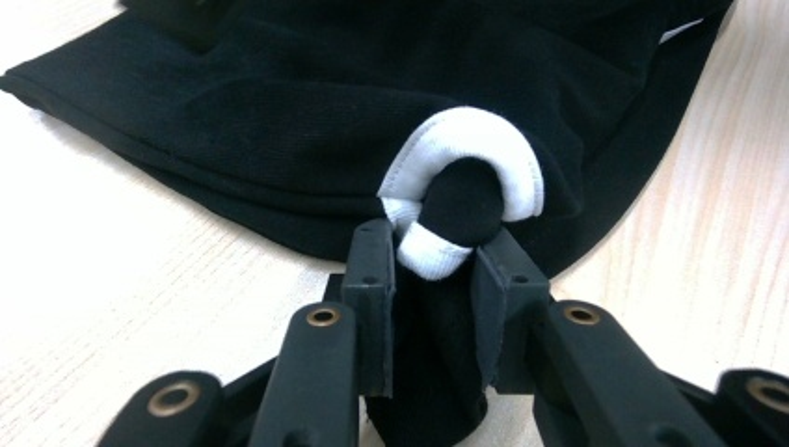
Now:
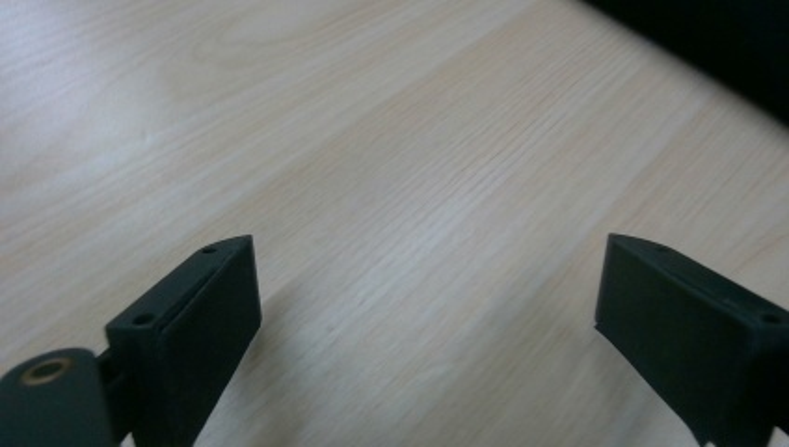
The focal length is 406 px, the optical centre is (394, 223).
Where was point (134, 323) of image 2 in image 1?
on the gripper
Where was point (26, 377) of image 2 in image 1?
on the gripper
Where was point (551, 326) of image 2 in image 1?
hidden
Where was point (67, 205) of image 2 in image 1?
out of view
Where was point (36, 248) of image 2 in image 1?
out of view
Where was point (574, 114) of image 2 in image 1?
hidden
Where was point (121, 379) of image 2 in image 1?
on the gripper
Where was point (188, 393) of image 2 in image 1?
on the gripper
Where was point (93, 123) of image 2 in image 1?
out of view
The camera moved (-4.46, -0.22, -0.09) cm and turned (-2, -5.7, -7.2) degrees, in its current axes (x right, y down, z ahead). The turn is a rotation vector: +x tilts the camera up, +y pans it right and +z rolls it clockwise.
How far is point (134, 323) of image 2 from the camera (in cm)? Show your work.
In image 1: it moves with the camera, so can't triangulate
Depth: about 6.0 cm
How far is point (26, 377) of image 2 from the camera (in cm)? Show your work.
In image 1: it moves with the camera, so can't triangulate
Depth: about 5.4 cm
